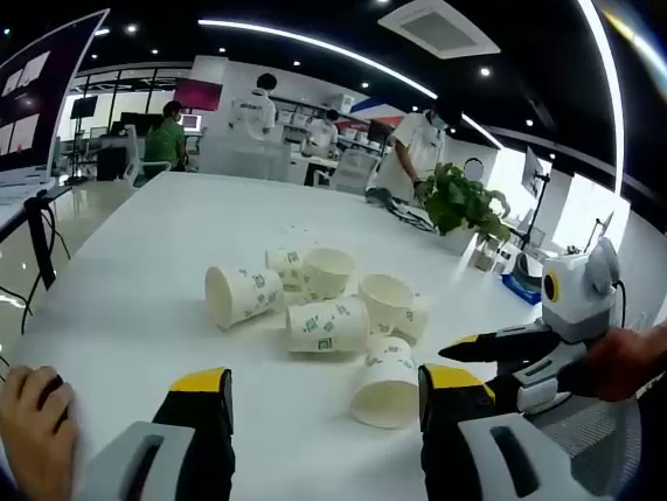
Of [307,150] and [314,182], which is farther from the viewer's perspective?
[307,150]

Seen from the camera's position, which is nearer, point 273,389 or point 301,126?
point 273,389

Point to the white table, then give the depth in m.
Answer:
[143,269], 0.311 m

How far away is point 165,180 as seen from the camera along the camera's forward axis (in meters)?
0.788

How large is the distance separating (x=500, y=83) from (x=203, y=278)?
422.9 centimetres

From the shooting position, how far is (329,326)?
0.257 metres

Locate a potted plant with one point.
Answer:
(458, 197)

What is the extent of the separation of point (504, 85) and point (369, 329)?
13.656 ft

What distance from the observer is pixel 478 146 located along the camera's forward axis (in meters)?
4.505

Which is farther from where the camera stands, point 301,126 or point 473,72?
point 301,126

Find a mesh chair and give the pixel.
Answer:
[598,432]

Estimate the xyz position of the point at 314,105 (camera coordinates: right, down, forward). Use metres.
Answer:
(-0.305, -2.538, 3.800)

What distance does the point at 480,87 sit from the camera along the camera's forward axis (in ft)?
9.000

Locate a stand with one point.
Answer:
(14, 104)

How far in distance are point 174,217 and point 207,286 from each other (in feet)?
1.120

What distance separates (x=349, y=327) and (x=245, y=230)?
382 millimetres

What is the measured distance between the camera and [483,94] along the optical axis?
2896 millimetres

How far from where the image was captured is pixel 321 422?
19.6 centimetres

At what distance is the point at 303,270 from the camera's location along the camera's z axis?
0.337m

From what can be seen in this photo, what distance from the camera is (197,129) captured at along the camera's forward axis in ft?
6.707

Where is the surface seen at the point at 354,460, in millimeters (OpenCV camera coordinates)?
(21, 188, 162)
